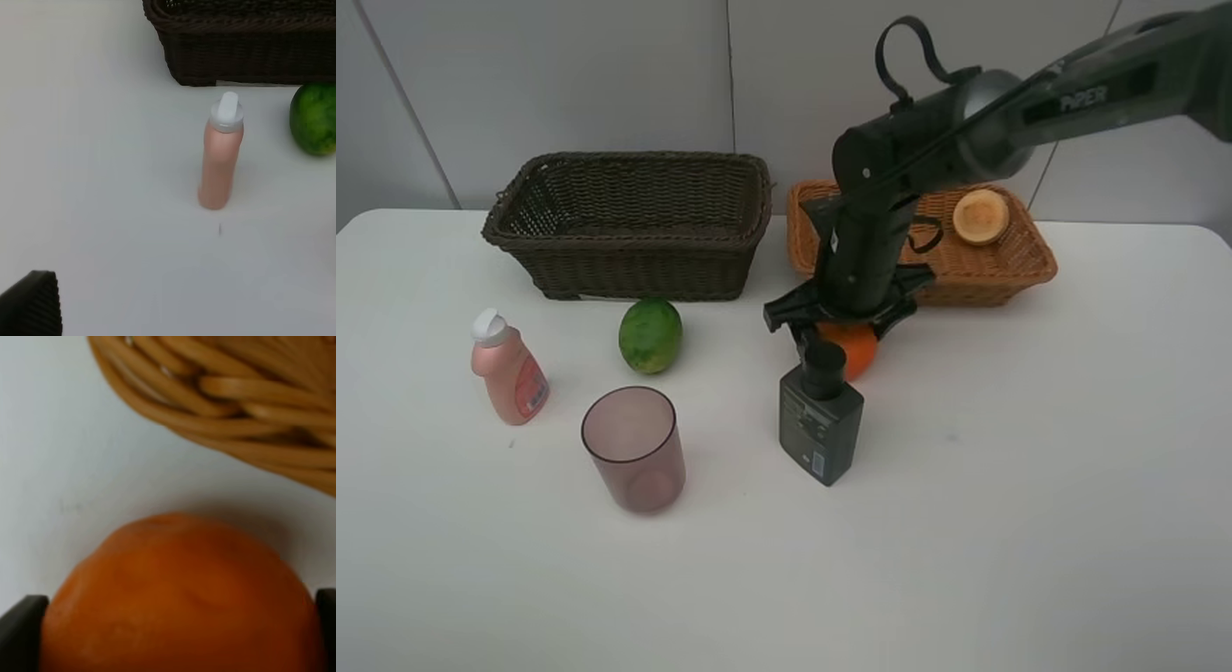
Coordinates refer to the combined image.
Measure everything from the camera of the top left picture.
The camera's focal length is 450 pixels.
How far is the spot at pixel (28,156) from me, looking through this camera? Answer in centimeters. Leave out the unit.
46.6
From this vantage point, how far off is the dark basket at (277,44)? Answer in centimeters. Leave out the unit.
47.6
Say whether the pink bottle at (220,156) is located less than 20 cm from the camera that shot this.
no
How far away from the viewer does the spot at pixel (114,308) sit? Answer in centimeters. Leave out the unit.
37.4
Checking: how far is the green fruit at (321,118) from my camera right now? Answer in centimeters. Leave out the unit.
43.5
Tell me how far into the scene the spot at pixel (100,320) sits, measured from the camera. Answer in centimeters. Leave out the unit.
36.8
